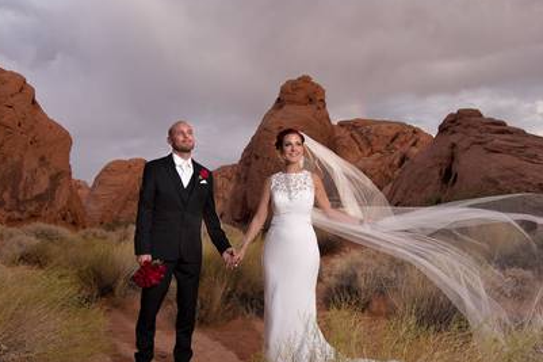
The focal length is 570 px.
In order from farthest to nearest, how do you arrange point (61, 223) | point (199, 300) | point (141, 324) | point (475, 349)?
point (61, 223)
point (199, 300)
point (141, 324)
point (475, 349)

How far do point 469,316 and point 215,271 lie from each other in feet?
16.0

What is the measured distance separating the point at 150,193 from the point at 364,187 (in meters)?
2.39

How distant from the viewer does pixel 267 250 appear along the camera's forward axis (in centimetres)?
542

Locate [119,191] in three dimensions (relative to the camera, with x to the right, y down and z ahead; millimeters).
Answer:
(-10618, 837, 40472)

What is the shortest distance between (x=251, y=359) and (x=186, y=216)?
6.49 ft

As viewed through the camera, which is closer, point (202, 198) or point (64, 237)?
point (202, 198)

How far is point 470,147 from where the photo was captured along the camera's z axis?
16479 mm

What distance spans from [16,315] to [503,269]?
14.6 ft

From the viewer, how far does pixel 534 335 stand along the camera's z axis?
3.96 m

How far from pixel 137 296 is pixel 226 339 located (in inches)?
84.4

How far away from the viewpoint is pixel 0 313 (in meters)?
4.88

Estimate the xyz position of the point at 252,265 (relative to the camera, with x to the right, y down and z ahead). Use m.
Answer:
(-0.31, 1.43, 9.62)

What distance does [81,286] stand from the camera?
8.35 m

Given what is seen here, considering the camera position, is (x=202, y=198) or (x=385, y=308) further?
(x=385, y=308)

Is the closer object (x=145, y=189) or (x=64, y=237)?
(x=145, y=189)

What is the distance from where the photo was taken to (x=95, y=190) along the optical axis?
43.6 meters

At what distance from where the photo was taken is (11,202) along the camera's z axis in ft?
59.0

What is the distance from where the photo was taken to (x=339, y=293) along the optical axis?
29.1 ft

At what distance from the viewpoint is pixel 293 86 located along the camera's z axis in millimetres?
28464

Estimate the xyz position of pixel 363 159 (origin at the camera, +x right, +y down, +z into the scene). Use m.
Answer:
(5.09, -1.14, 31.38)

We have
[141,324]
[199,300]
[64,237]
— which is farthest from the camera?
[64,237]

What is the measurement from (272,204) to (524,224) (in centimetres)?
243
